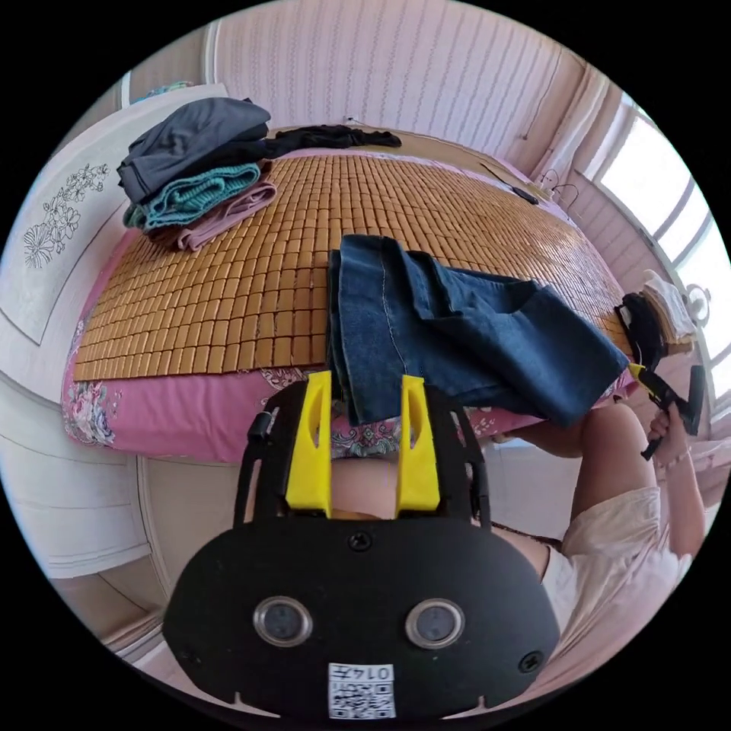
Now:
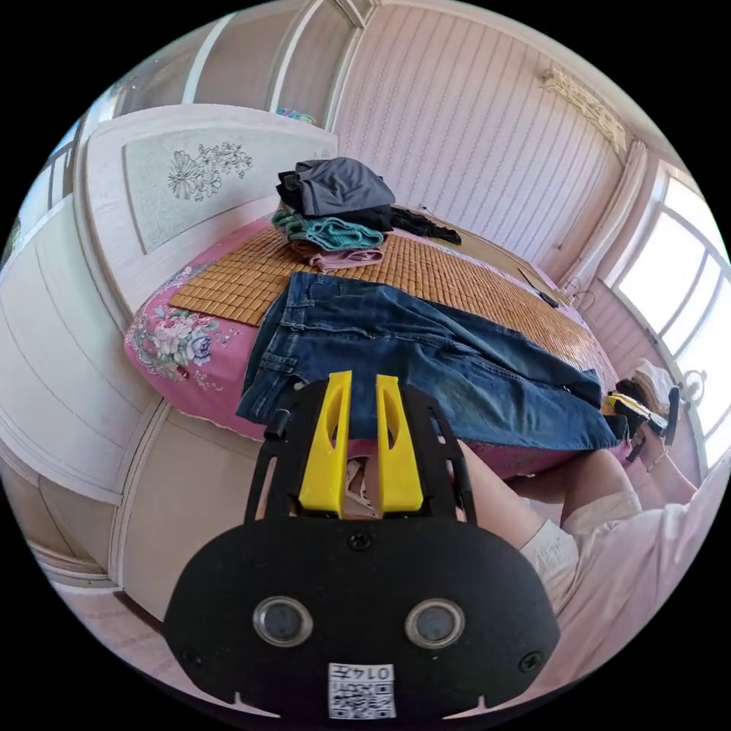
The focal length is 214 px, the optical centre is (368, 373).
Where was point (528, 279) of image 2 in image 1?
[495, 174]
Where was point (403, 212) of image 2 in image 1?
[315, 129]
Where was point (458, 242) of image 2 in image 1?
[397, 144]
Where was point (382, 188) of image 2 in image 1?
[247, 110]
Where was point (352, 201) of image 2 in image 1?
[198, 146]
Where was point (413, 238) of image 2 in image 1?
[331, 153]
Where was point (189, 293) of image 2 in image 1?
[82, 359]
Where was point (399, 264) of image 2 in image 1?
[305, 192]
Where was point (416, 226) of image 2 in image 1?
[337, 138]
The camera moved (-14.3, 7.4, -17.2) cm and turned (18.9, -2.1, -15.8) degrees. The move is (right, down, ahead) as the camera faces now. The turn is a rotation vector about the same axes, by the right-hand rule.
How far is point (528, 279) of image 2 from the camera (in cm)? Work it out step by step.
In image 1: (495, 174)
Lens distortion: too large to triangulate
Depth ~ 118.7 cm
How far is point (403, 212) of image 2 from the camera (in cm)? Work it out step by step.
In image 1: (315, 129)
Lens distortion: too large to triangulate
Depth ~ 110.0 cm
